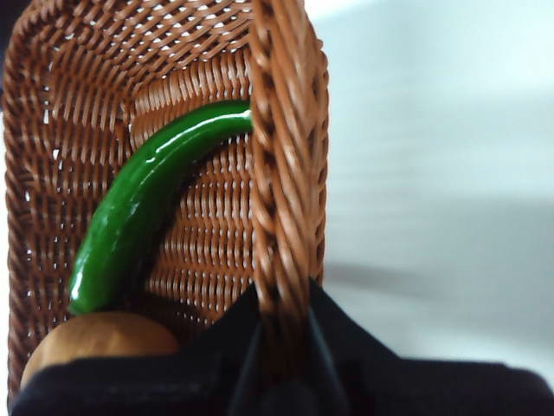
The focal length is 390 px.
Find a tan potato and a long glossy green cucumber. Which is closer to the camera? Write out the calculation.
Tan potato: at (96, 342), depth ≈ 16.8 cm
Long glossy green cucumber: at (148, 209), depth ≈ 19.3 cm
Compare the depths: 16.8 < 19.3
Closer: tan potato
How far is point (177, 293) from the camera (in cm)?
21.0
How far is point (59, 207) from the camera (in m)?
0.226
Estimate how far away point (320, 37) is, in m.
0.280
